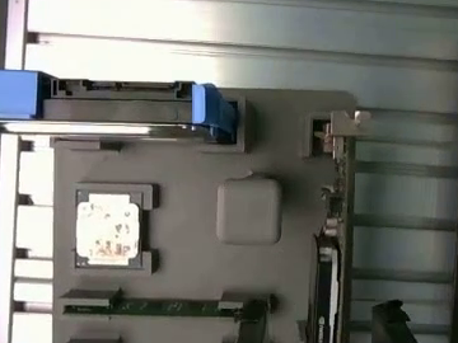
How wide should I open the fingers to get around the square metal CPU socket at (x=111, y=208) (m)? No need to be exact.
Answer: 0.05 meters
